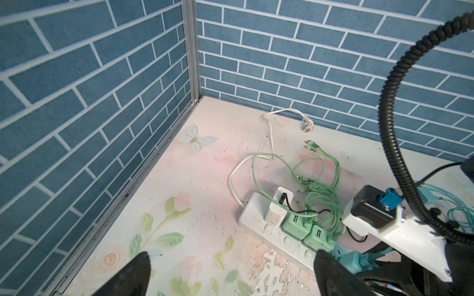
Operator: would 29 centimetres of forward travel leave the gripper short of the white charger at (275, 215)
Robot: No.
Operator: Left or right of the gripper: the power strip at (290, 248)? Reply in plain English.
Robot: Relative to the end effector, the power strip at (290, 248) falls on the right.
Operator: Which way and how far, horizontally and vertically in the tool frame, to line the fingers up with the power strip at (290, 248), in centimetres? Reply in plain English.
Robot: The sideways and vertical offset from the gripper's axis to the power strip at (290, 248) is 11.9 centimetres right and 19.7 centimetres down.
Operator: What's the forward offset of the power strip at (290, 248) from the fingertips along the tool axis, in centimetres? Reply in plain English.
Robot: To be level with the power strip at (290, 248), the gripper must still advance 15.5 centimetres.
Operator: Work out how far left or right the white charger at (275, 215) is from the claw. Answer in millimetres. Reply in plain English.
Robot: To line the gripper up with the white charger at (275, 215), it needs to move 87 millimetres right.
